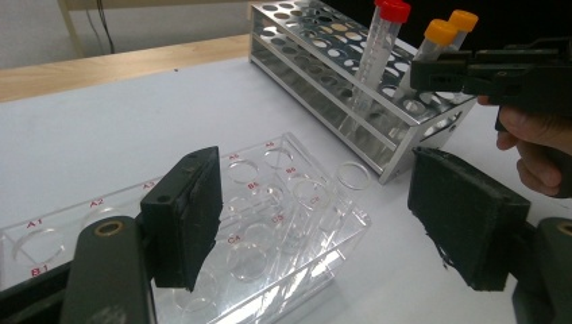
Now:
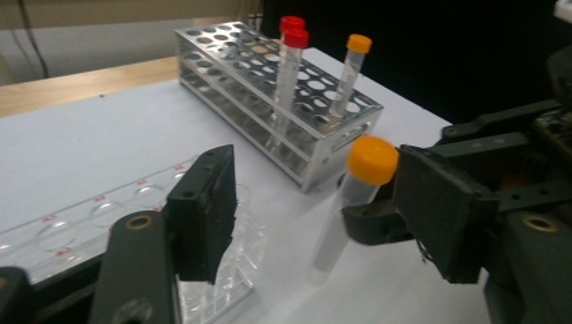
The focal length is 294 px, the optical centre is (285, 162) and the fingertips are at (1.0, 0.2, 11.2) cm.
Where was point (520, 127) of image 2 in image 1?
out of view
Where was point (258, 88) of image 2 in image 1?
[341, 67]
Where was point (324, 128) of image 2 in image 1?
[417, 114]
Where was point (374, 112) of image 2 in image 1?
[469, 100]
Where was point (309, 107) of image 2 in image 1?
[398, 90]
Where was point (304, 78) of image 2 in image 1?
[390, 59]
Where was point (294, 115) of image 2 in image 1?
[383, 98]
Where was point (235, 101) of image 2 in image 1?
[311, 81]
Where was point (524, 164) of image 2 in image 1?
out of view
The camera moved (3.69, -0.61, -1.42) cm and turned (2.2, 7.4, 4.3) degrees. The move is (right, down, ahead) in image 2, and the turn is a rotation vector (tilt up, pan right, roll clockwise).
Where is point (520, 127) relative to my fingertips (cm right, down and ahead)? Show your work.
Same point in image 1: out of view, so can't triangulate
Depth by eye ~ 14.9 cm
Right of the camera = (x - centre x) * depth / focal length = (520 - 285) * 14.9 / 294 = 11.9 cm
Down from the camera = (y - centre y) * depth / focal length = (127 - 162) * 14.9 / 294 = -1.8 cm
Offset = (right, down, depth) - fingertips = (11.9, -1.8, 14.9) - (1.0, 0.2, 11.2) = (10.9, -2.0, 3.7) cm
Would closing now pinch that exact spot? no
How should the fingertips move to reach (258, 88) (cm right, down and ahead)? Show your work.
Same point in image 1: (341, 67)
Lens distortion: small
Without the rotation = (341, 67) rotated by (-2.2, -7.4, -4.3) degrees = (295, 78)
Disparity in x = 295 - 258 = 37 px
Pixels from centre = 295 - 285 = 10 px
Depth = (focal length * move right - pixels from centre * move ahead) / disparity = (294 * 3.69 - 10 * (-1.42)) / 37 = (1084.86 - (-14.2)) / 37 = 1099.06 / 37 = 29.7 cm
Right of the camera = (x - centre x) * depth / focal length = (258 - 285) * 29.7 / 294 = -2.7 cm
Down from the camera = (y - centre y) * depth / focal length = (88 - 162) * 29.7 / 294 = -7.5 cm
Offset = (right, down, depth) - fingertips = (-2.7, -7.5, 29.7) - (1.0, 0.2, 11.2) = (-3.7, -7.7, 18.5) cm
Would closing now pinch that exact spot? no
